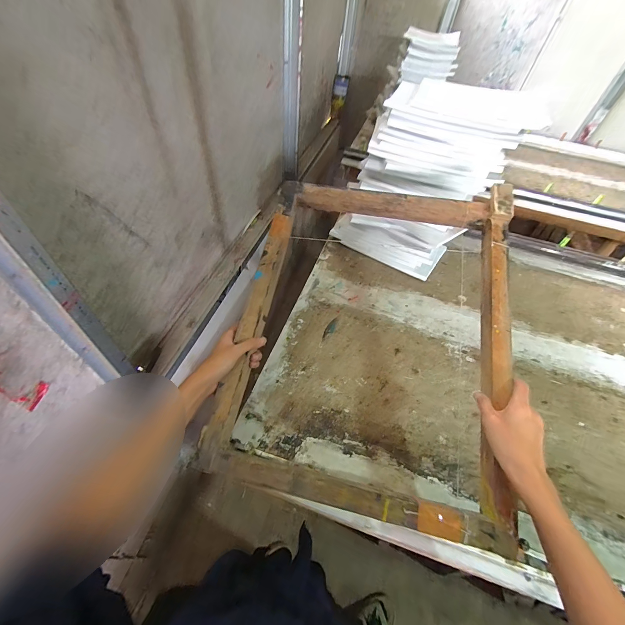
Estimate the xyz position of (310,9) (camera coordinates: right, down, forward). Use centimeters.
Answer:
(-0.8, -129.8, 124.8)

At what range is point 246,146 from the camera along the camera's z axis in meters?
1.025

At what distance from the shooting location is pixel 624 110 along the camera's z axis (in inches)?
69.19

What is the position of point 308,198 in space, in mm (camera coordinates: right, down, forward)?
(-8, -217, 553)

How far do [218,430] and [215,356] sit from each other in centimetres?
10.1

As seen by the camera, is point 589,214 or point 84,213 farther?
point 589,214

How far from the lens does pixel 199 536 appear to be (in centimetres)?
107.8

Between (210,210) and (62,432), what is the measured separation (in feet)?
2.161

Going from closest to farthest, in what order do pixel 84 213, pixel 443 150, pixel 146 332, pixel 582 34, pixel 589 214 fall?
pixel 84 213 < pixel 443 150 < pixel 146 332 < pixel 589 214 < pixel 582 34

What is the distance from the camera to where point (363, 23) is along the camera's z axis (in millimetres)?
1879

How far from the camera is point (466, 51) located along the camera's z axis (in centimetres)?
181.4

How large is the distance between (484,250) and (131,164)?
68.1 centimetres

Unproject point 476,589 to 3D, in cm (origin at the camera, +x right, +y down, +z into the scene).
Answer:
(58.0, 97.6, 101.7)

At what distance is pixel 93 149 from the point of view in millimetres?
500

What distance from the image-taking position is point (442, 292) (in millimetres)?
782

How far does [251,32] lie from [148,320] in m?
0.911

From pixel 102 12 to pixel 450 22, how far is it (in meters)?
2.167

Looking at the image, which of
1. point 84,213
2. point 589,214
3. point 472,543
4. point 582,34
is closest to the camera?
point 472,543

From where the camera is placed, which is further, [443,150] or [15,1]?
[443,150]

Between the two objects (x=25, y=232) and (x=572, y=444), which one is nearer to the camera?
(x=25, y=232)

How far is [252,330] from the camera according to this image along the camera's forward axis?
1.481 ft

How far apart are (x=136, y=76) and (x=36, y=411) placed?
2.110ft

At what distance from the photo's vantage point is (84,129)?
1.574 feet
